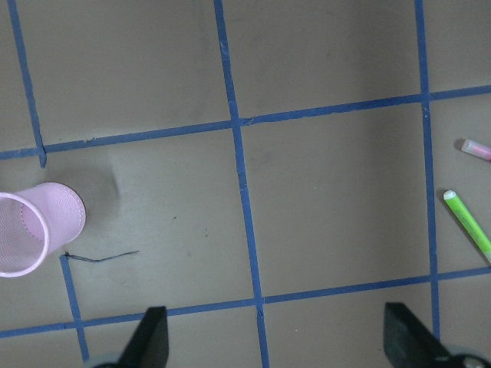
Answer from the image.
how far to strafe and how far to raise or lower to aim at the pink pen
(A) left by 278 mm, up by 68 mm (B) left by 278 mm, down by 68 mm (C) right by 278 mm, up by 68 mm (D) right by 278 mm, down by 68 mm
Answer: (C)
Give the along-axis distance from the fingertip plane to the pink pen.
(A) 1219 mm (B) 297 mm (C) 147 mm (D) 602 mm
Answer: (B)
